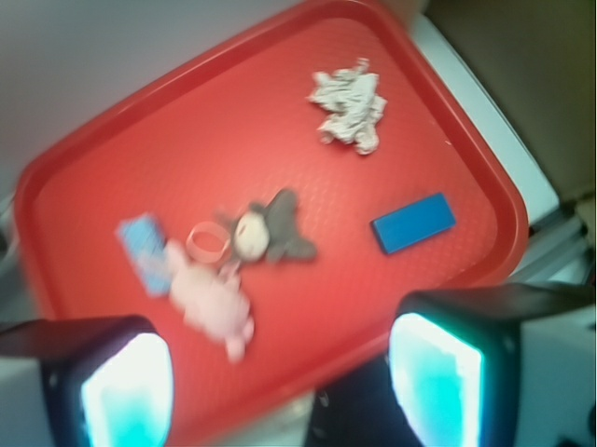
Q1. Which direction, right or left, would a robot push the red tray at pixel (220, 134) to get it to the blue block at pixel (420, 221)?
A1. right

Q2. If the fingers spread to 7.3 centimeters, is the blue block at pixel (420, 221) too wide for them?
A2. No.

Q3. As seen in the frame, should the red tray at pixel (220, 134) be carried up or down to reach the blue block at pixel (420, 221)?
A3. down

